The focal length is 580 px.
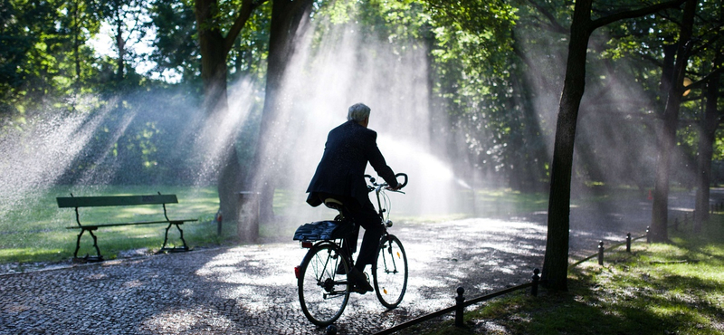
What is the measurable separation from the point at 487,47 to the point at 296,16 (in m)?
5.44

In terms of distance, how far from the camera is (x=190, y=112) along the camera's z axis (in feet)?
132

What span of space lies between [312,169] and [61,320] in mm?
30586

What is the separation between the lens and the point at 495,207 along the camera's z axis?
26484mm

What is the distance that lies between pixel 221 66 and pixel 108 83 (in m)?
25.7

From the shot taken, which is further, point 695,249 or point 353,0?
point 353,0

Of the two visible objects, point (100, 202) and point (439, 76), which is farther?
point (439, 76)

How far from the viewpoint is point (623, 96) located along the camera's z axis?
24.0 meters

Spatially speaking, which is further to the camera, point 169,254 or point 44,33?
point 44,33

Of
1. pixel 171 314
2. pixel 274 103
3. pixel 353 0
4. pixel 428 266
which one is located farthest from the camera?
pixel 353 0

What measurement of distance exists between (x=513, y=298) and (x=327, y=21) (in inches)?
934

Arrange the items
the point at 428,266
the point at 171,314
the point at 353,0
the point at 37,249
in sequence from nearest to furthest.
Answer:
the point at 171,314 < the point at 428,266 < the point at 37,249 < the point at 353,0

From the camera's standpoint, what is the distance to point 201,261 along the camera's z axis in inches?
357

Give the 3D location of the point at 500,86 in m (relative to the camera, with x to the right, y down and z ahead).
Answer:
(7.22, -4.24, 30.48)

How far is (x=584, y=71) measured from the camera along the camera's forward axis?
7.27m

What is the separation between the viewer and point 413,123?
125ft

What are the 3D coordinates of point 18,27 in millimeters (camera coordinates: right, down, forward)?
(-16945, -6899, 28750)

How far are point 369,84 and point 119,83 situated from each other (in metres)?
16.3

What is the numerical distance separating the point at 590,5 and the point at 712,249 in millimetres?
7868

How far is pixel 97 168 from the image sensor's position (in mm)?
37312

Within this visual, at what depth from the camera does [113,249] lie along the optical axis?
10.7 metres

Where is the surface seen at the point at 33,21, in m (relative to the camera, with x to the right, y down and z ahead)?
(-17.58, -7.83, 31.22)

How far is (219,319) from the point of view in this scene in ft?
18.0
